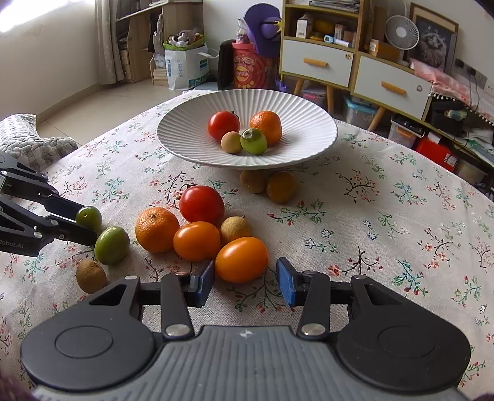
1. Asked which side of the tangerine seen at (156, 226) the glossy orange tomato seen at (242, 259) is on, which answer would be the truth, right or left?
Right.
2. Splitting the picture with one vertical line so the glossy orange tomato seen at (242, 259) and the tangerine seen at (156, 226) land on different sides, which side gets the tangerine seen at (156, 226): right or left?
Left.
